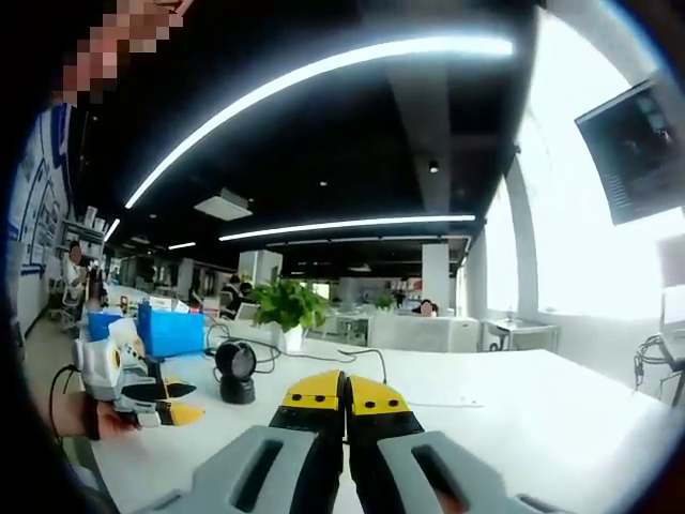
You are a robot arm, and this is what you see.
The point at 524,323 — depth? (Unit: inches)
61.2in.
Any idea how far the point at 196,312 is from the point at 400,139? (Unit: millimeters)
2598mm.
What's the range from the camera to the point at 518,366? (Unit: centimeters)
62.3cm.
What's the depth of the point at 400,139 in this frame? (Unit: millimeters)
2346mm.
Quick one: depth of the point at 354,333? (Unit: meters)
4.343m.
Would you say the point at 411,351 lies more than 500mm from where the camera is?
Yep.
